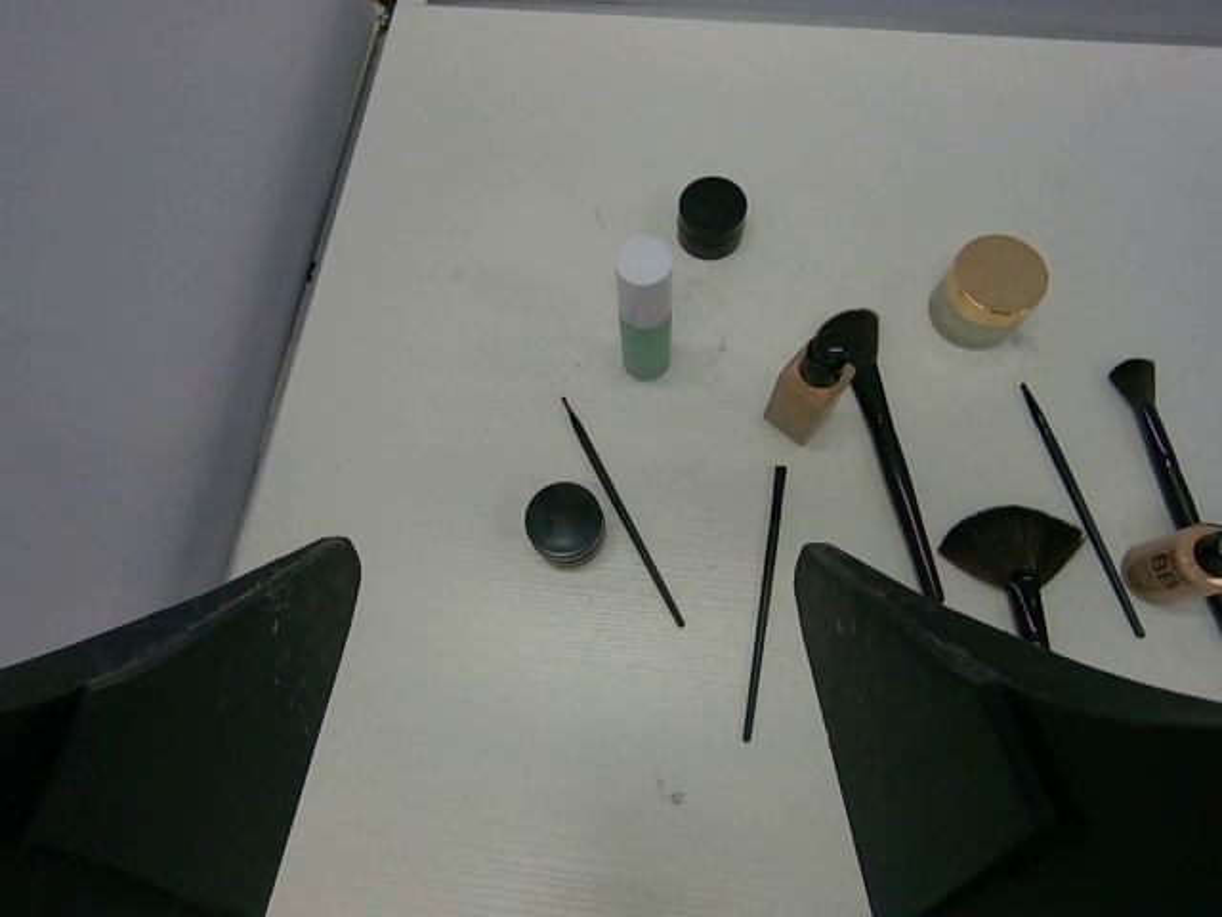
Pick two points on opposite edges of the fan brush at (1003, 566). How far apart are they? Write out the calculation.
Real span ≈ 6.1 cm
Edges: (940, 547), (1047, 580)
Apparent span = √((1047 - 940)² + (580 - 547)²) = 112 px
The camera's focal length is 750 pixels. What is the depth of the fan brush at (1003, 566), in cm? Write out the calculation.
Distance = focal length · real span / apparent span = 750 · 6.1 / 112 = 40.8 cm
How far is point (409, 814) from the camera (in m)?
0.413
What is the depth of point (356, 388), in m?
0.498
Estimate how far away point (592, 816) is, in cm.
40.6
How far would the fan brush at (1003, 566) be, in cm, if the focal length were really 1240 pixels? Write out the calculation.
Distance = focal length · real span / apparent span = 1240 · 6.1 / 112 = 67.5 cm
